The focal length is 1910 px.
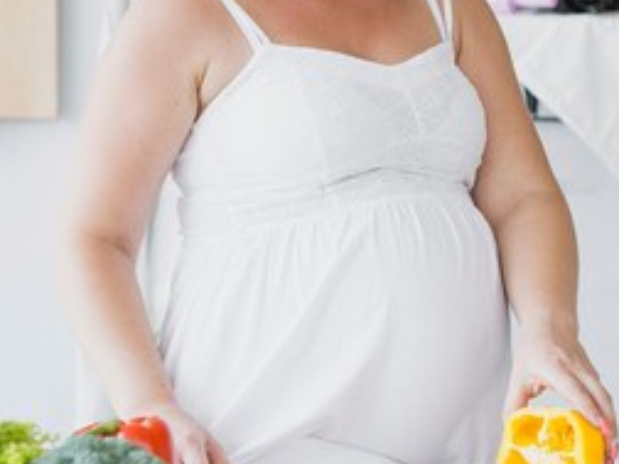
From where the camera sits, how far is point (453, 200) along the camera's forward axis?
6.63 feet

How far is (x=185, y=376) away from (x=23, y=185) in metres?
1.42

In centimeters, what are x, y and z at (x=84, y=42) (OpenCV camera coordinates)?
(-39, -33, 334)

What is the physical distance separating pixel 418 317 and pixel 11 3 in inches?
61.3

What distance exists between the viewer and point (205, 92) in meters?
1.97

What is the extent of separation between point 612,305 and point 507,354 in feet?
4.36

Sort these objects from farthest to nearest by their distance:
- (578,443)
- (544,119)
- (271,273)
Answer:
1. (544,119)
2. (271,273)
3. (578,443)

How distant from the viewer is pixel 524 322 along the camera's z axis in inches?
77.5

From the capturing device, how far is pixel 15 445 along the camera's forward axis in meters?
1.40

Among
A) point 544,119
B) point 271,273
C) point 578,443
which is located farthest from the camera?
point 544,119

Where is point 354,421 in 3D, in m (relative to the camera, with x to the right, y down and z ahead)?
(0.05, 0.19, 1.97)

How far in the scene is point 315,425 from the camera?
1.96 meters

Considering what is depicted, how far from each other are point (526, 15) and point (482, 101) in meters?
1.04

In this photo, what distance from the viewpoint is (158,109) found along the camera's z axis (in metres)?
1.93

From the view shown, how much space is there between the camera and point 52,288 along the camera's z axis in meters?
3.35

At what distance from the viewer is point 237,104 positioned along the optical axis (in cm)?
196

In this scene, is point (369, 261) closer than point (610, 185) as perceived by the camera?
Yes

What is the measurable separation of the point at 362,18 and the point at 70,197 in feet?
1.25

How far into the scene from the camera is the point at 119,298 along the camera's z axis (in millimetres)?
1873

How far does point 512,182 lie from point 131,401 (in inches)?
20.8

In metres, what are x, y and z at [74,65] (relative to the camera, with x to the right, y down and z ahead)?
(-0.41, -0.29, 3.35)

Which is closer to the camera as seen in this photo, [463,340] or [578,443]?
[578,443]

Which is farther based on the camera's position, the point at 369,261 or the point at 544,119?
the point at 544,119
